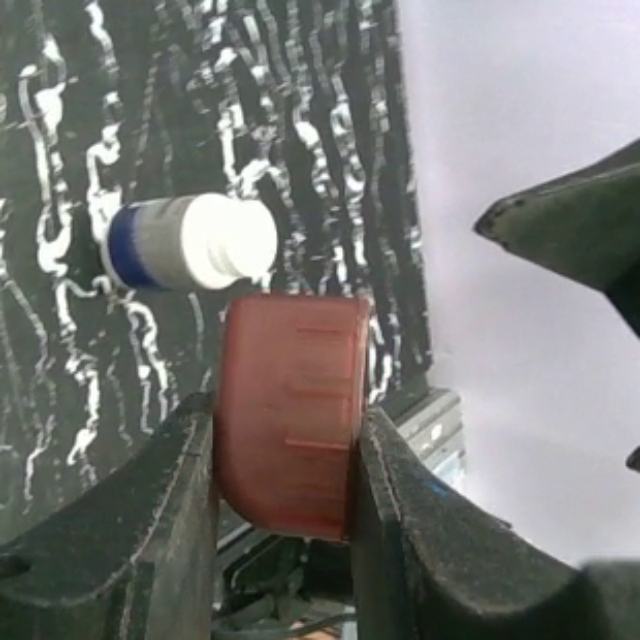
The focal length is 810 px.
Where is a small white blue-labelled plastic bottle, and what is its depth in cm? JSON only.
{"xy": [207, 240], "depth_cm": 41.0}
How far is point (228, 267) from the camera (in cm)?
41.4
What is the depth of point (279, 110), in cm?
58.8
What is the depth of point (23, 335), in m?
0.404
